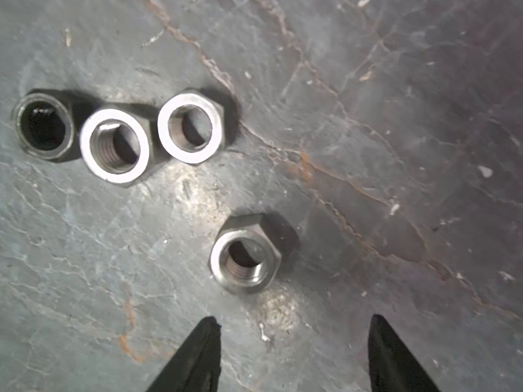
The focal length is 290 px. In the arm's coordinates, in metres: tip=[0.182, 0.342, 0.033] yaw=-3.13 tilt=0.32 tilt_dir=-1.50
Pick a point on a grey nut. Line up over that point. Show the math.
Grey nut: pixel (122, 152)
Going straight down, the gripper lands at: (291, 297)
Error right in the picture: about -0.061 m
Error up in the picture: about 0.055 m
Picture right, in the arm's axes = (cos(yaw), sin(yaw)) = (cos(-3.13), sin(-3.13)) = (-1.000, -0.012)
Picture up, in the arm's axes = (-sin(yaw), cos(yaw)) = (0.012, -1.000)
Move = error right * picture right + error up * picture up = -0.061 * (-1.000, -0.012) + 0.055 * (0.012, -1.000) = (0.062, -0.054) m
Target = tip + move = (0.182, 0.342) + (0.062, -0.054) = (0.244, 0.288) m
Distance to move = sqrt(0.062^2 + (-0.054)^2) = 0.082 m
Lined up to begin with (within 0.02 m)? 0.082 >= 0.02, so no
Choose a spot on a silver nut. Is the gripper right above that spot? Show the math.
Silver nut: pixel (247, 255)
Going straight down, the gripper lands at: (291, 297)
Error right in the picture: about -0.017 m
Error up in the picture: about 0.017 m
Picture right, in the arm's axes = (cos(yaw), sin(yaw)) = (cos(-3.13), sin(-3.13)) = (-1.000, -0.012)
Picture up, in the arm's axes = (-sin(yaw), cos(yaw)) = (0.012, -1.000)
Move = error right * picture right + error up * picture up = -0.017 * (-1.000, -0.012) + 0.017 * (0.012, -1.000) = (0.017, -0.017) m
Target = tip + move = (0.182, 0.342) + (0.017, -0.017) = (0.199, 0.325) m
Distance to move = sqrt(0.017^2 + (-0.017)^2) = 0.024 m
Lined up (within 0.02 m)? 0.024 >= 0.02, so no
